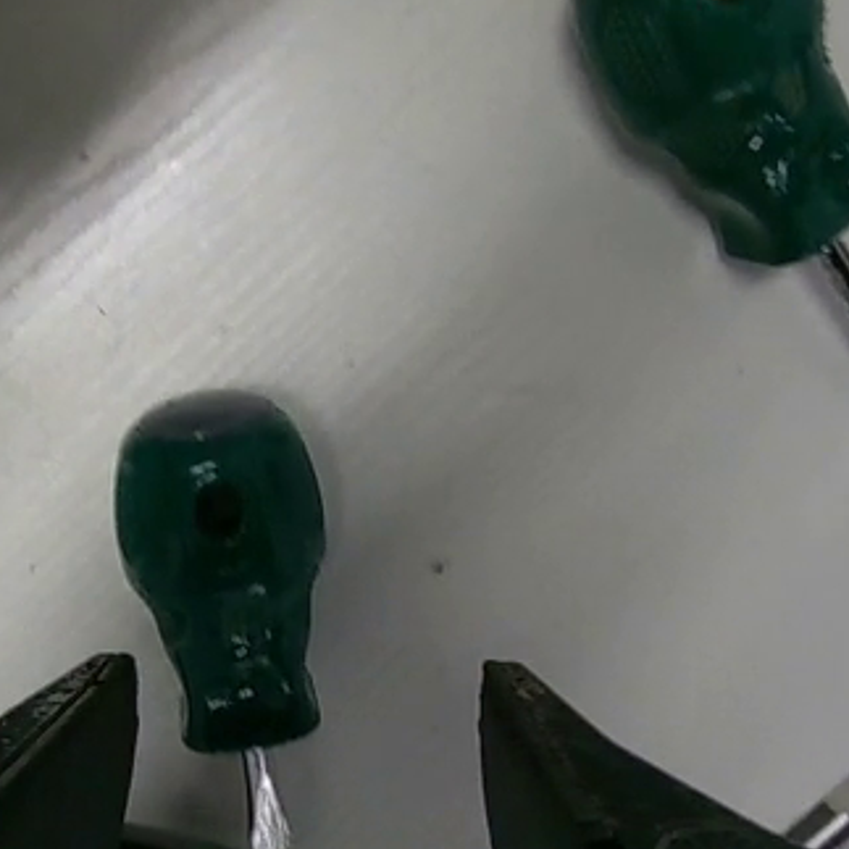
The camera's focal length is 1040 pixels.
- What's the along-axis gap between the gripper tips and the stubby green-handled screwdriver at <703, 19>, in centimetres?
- 7.3 centimeters
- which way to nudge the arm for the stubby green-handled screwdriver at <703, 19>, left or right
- Right
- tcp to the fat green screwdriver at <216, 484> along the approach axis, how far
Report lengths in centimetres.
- 2.6 centimeters
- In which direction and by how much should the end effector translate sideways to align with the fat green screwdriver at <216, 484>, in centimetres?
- Left: 1.3 centimeters
